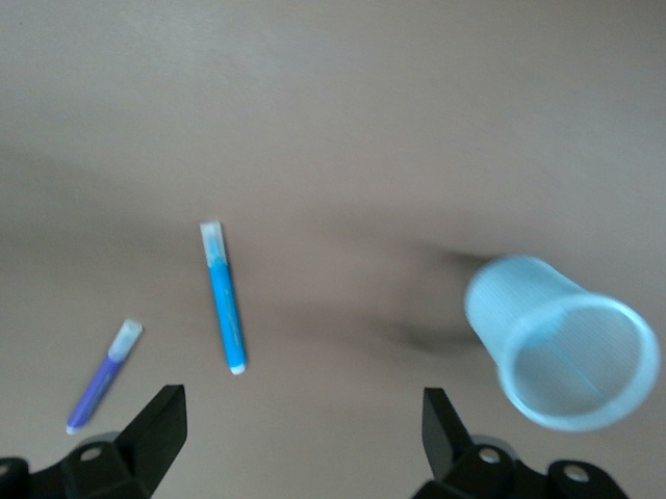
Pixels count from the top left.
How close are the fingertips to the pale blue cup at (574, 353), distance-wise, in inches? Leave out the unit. 9
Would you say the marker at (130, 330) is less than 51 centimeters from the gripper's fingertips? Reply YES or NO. YES.
